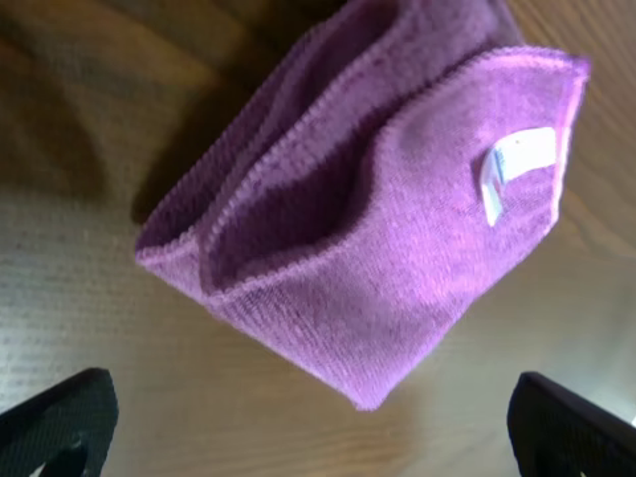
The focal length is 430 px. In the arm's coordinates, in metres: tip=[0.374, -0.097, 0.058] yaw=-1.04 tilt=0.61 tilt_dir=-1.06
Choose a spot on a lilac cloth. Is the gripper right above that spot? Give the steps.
Lilac cloth: at (321, 233)
Going straight down, the gripper lands at: (241, 322)
Gap right in the picture ≈ 0.027 m
Gap up in the picture ≈ 0.019 m
Picture right, in the arm's axes = (cos(yaw), sin(yaw)) = (cos(-1.04), sin(-1.04)) = (0.506, -0.862)
Picture up, in the arm's axes = (-sin(yaw), cos(yaw)) = (0.862, 0.506)
Move = gap right × picture right + gap up × picture up = 0.027 × (0.506, -0.862) + 0.019 × (0.862, 0.506) = (0.030, -0.014) m
Goal = tip + move = (0.374, -0.097) + (0.030, -0.014) = (0.404, -0.111) m
Distance to move = √(0.030² + (-0.014)²) = 0.033 m
Lined up (within 0.02 m)? 0.033 ≥ 0.02, so no
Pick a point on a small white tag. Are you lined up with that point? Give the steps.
Small white tag: at (524, 153)
Going straight down, the gripper lands at: (241, 322)
Gap right in the picture ≈ 0.106 m
Gap up in the picture ≈ 0.033 m
Picture right, in the arm's axes = (cos(yaw), sin(yaw)) = (cos(-1.04), sin(-1.04)) = (0.506, -0.862)
Picture up, in the arm's axes = (-sin(yaw), cos(yaw)) = (0.862, 0.506)
Move = gap right × picture right + gap up × picture up = 0.106 × (0.506, -0.862) + 0.033 × (0.862, 0.506) = (0.082, -0.075) m
Goal = tip + move = (0.374, -0.097) + (0.082, -0.075) = (0.456, -0.172) m
Distance to move = √(0.082² + (-0.075)²) = 0.111 m
Lined up (within 0.02 m)? 0.111 ≥ 0.02, so no
